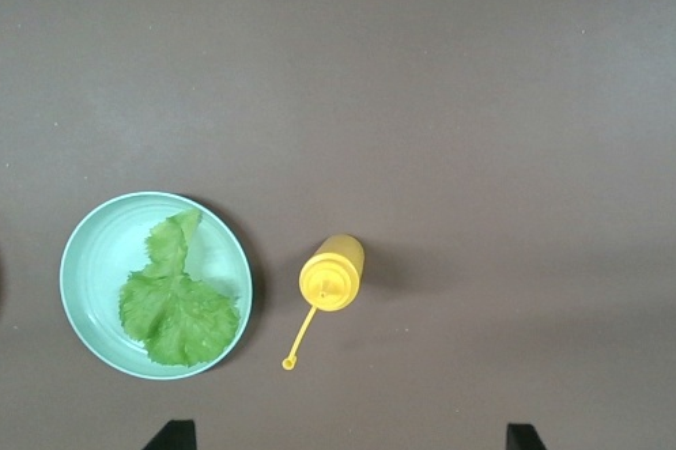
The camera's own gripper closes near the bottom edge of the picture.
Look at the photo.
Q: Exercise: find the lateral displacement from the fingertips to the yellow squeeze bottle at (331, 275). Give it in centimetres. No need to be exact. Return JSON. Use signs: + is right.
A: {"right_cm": -3}
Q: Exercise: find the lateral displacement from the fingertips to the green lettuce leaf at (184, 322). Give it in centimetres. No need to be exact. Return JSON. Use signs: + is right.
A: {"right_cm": -20}
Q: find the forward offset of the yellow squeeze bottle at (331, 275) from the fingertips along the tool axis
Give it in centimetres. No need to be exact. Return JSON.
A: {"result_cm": 25}
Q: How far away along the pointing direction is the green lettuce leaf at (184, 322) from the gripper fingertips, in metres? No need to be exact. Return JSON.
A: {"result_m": 0.39}
